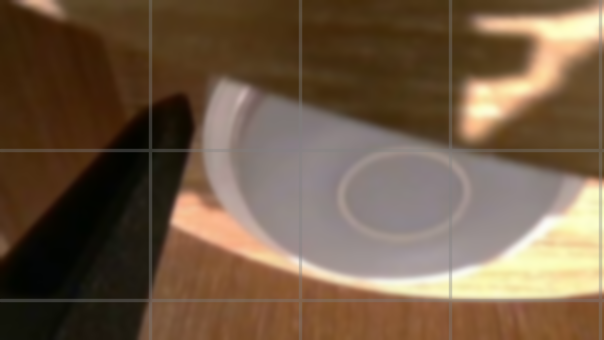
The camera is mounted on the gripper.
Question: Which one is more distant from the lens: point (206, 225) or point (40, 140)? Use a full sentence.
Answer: From the camera's viewpoint, the farther of point (206, 225) and point (40, 140) is point (206, 225).

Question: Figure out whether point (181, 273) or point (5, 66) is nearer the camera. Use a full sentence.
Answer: Between point (5, 66) and point (181, 273), the lens is nearest to point (5, 66).

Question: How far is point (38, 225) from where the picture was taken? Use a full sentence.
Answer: The z-distance from the camera to point (38, 225) is 93 millimetres.

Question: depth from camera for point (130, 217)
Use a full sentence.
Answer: The depth at point (130, 217) is 99 millimetres.

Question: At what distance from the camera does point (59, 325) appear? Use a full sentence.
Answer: Seen from the camera, point (59, 325) lies at a depth of 78 millimetres.

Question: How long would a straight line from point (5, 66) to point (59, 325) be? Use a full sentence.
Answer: In the real scene, point (5, 66) and point (59, 325) are separated by 69 millimetres, point to point.

